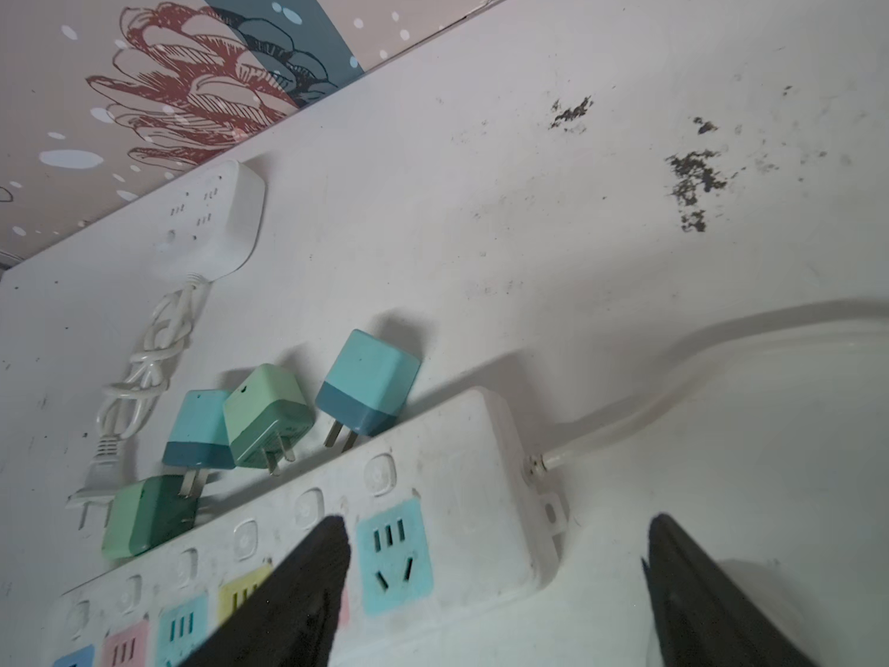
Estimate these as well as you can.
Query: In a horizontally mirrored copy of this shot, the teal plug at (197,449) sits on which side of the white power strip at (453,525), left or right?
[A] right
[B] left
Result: A
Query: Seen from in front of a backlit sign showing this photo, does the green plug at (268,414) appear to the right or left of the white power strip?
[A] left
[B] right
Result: A
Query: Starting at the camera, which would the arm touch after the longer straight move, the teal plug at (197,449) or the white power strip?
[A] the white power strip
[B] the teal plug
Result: B
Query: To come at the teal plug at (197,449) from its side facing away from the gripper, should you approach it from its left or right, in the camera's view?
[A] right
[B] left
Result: B
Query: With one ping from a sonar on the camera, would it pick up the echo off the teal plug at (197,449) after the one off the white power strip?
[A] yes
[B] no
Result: A
